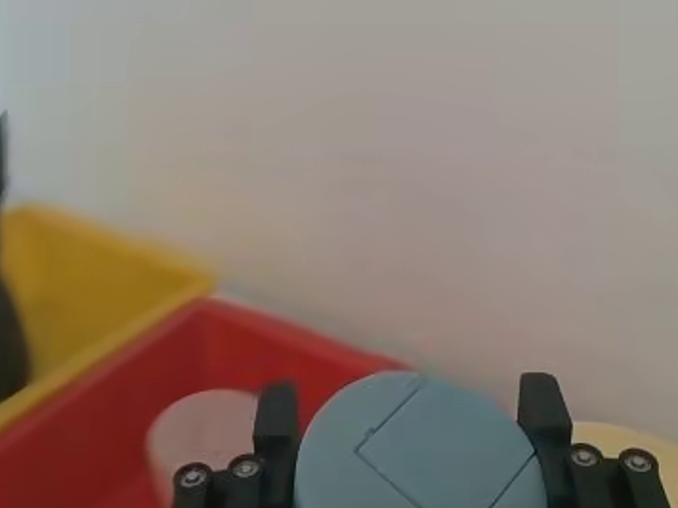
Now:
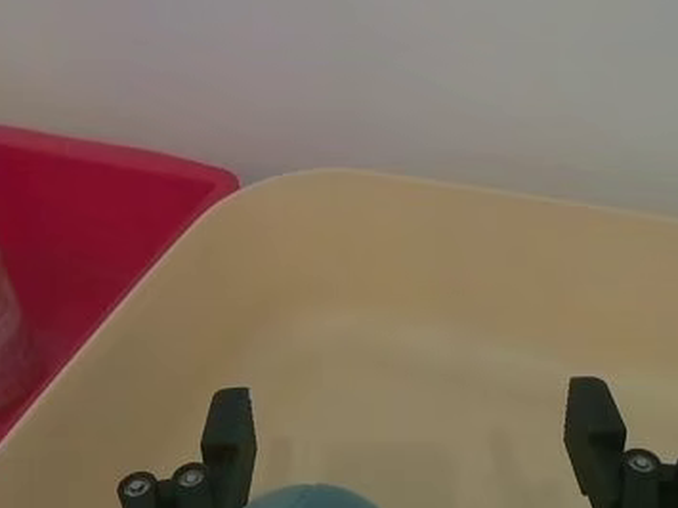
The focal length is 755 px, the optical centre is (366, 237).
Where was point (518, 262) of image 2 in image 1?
out of view
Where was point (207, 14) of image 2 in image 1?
[541, 222]
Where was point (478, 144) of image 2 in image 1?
out of view
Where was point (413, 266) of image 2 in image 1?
out of view
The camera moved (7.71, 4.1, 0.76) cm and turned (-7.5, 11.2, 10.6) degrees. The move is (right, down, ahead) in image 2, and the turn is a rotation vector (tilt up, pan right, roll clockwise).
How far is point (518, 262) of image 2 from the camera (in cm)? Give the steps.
Same point in image 1: out of view, so can't triangulate
Estimated depth ≈ 25.6 cm
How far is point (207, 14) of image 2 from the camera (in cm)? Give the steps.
Same point in image 1: (541, 222)
Lens distortion: small
With the camera's turn undone = (541, 222) rotated by (7.5, -11.2, -10.6) degrees = (378, 106)
Disparity in x = 378 - 207 = 171 px
Pixels from centre = 378 - 366 = 12 px
Depth = (focal length · move right - pixels from centre · move ahead) / disparity = (755 · 7.71 - 12 · 0.76) / 171 = (5821.05 - 9.12) / 171 = 5811.93 / 171 = 34.0 cm
